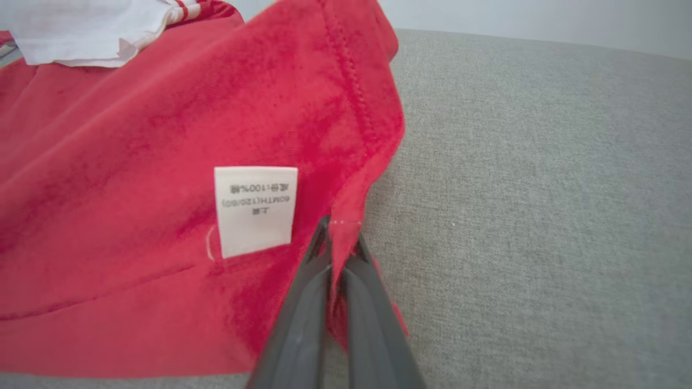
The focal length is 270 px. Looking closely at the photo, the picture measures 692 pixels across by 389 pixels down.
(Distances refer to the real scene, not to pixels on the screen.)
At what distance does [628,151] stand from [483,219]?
11.1 cm

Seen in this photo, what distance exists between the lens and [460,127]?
15.8cm

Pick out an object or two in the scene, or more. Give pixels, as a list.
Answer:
- label [255,211]

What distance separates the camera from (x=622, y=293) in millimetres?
102

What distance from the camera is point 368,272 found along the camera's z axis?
2.96 inches

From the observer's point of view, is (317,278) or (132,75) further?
(132,75)

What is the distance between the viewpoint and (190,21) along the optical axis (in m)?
0.192

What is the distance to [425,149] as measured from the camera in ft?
0.486

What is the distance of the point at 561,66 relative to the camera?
0.677 ft

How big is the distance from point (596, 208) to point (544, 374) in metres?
0.085

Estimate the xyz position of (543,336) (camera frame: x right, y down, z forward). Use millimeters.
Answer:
(73, 46, 95)

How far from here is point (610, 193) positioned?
0.420 feet

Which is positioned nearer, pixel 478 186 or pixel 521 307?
pixel 521 307

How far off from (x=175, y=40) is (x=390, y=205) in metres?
0.187

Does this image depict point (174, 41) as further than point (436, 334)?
Yes

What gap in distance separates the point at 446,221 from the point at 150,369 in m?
0.135

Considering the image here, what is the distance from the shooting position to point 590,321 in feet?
0.317

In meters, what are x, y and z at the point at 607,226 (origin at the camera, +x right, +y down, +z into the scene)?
(0.122, 0.006, 0.118)
